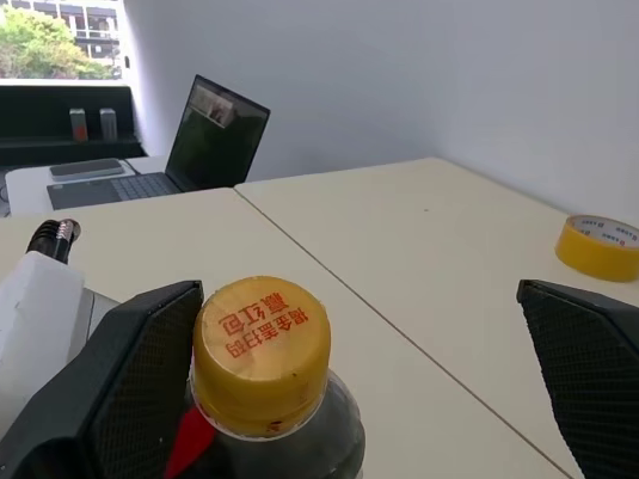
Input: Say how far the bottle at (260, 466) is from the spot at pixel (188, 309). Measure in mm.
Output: 41 millimeters
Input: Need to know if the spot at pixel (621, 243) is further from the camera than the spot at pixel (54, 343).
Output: yep
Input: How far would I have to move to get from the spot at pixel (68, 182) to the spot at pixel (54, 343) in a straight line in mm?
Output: 884 millimeters
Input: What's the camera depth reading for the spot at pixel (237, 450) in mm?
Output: 102 millimeters
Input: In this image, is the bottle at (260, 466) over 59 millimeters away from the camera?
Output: yep
